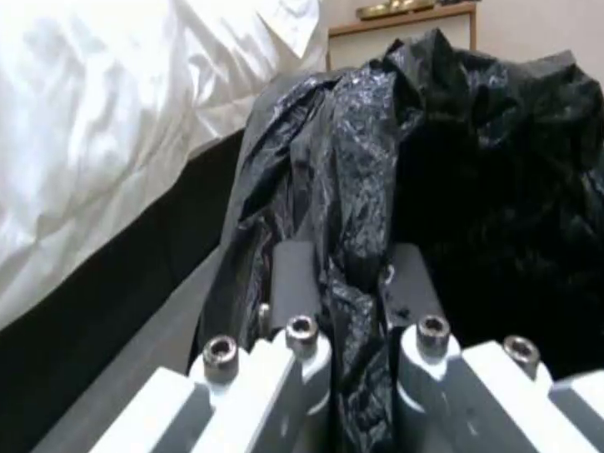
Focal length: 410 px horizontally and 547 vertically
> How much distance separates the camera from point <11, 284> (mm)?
347 millimeters
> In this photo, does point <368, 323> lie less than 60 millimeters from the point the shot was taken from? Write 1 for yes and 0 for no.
0
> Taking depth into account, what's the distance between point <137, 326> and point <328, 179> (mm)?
519 millimeters
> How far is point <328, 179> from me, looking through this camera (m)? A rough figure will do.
0.12 meters
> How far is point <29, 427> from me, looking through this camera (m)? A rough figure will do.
0.41 meters
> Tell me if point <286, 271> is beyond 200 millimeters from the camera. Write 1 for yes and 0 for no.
0
